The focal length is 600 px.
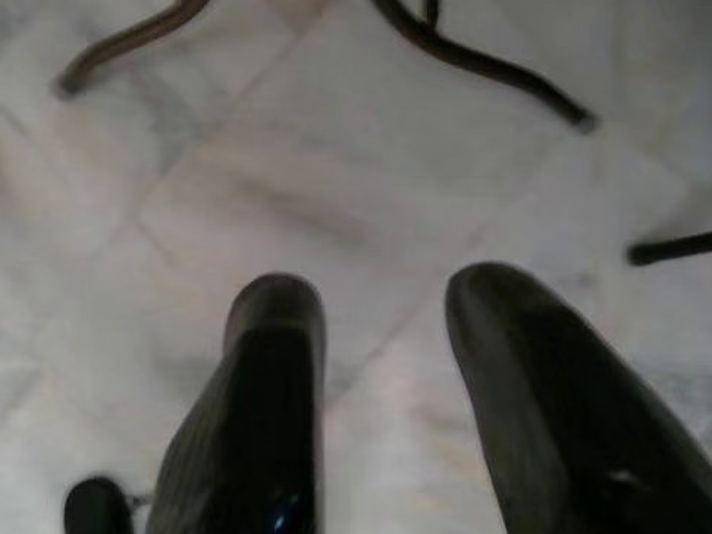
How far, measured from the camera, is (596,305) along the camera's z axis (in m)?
0.67

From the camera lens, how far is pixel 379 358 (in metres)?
0.65

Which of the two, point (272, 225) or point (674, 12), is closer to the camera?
point (272, 225)

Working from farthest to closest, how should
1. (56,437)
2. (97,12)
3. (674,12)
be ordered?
(674,12), (97,12), (56,437)

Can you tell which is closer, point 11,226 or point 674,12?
point 11,226

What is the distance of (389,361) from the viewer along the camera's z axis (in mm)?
649

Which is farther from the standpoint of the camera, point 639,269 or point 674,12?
point 674,12

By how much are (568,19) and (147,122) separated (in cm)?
58.6

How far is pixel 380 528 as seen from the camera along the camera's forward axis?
62.5cm

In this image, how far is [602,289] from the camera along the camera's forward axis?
671 millimetres

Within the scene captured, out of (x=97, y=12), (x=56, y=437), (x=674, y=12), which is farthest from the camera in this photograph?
(x=674, y=12)

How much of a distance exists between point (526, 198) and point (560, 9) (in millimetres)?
329

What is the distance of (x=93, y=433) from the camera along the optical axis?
627 mm

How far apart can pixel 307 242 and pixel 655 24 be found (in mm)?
614

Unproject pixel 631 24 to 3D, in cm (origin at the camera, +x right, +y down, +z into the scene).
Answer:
(39.0, -34.4, 86.2)

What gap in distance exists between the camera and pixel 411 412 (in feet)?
2.10

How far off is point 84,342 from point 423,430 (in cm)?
38.9

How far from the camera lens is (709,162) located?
789 millimetres

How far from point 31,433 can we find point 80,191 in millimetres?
280

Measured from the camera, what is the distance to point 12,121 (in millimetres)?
703

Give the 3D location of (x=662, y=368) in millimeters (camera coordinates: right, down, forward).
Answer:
(332, 111, 658)

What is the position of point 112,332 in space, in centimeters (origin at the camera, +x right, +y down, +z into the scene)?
(-27.5, 7.4, 64.7)

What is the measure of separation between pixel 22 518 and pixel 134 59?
54.5cm
